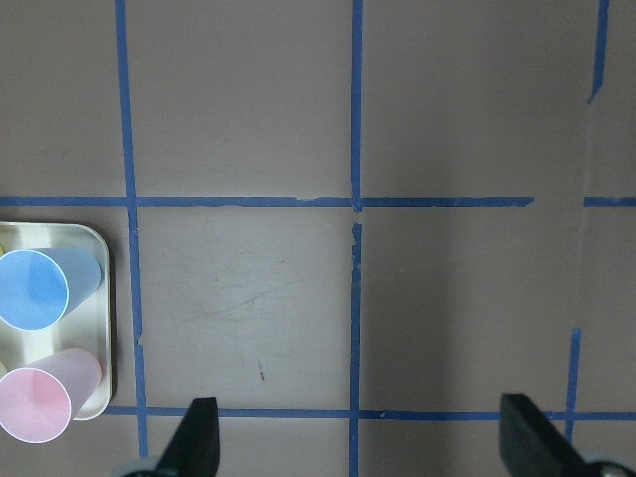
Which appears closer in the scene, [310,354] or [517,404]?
[517,404]

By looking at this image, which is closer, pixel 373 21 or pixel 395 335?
pixel 373 21

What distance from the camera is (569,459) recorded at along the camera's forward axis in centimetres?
11.0

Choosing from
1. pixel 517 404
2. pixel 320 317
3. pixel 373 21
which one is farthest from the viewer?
pixel 320 317

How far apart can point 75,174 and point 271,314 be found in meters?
0.26

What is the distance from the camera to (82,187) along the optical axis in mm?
488

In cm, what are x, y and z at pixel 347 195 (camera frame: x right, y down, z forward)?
(2.6, -4.5, 48.3)

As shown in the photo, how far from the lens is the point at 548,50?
458mm

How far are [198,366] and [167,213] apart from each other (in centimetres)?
17.3

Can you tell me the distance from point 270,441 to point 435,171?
0.35 metres

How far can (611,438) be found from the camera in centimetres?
51.4

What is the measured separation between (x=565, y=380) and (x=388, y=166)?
0.31m

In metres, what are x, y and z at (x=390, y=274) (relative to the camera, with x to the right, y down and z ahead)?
(0.073, 0.040, 0.494)

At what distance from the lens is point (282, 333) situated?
506 mm

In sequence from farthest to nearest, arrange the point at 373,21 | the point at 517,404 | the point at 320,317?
the point at 320,317
the point at 373,21
the point at 517,404

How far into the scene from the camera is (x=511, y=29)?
456 millimetres

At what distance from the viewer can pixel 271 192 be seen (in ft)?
1.59

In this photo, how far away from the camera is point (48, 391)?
0.48 m

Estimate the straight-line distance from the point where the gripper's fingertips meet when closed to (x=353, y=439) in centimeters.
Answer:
39.9

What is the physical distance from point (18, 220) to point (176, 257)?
0.17m

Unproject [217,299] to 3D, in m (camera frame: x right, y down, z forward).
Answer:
(-0.115, 0.068, 0.502)

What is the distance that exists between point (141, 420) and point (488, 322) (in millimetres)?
405

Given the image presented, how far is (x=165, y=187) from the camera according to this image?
0.49 m

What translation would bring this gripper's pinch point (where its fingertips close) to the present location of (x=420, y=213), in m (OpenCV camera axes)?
(0.092, -0.084, 0.323)

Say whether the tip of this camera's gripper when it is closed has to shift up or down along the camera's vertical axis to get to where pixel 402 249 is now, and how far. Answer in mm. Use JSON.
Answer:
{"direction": "up", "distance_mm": 45}

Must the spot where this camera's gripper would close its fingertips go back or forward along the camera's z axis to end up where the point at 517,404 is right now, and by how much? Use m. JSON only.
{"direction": "back", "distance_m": 0.025}
